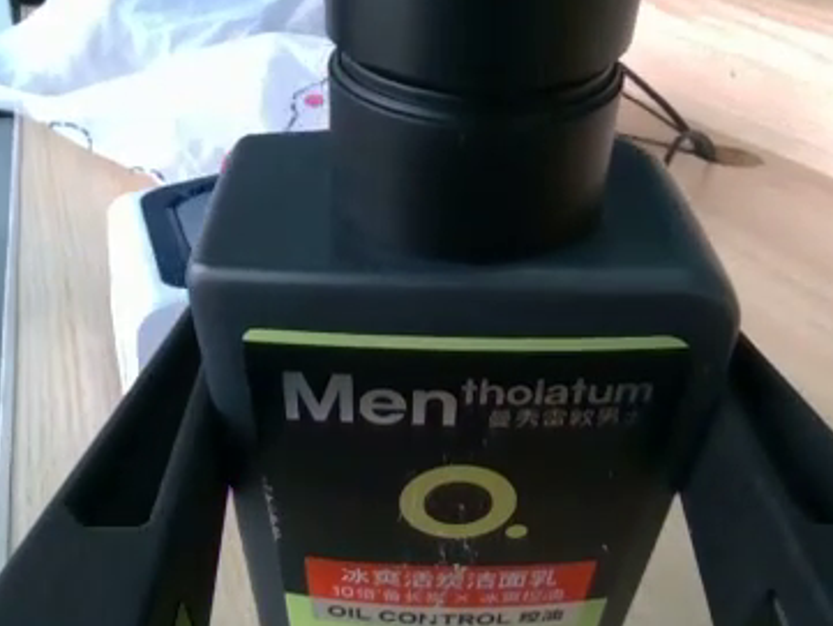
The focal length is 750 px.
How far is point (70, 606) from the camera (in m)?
0.067
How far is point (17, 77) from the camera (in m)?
0.503
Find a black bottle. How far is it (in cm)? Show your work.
Location: (467, 315)
Opposite edges: (209, 219), (735, 342)
Apparent size = sqrt((735 - 209)**2 + (342 - 219)**2) = 540 px
Real size ~ 6.5 cm
Distance = focal length * real size / apparent size = 750 * 6.5 / 540 = 9.0 cm
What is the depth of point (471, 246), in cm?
8.3
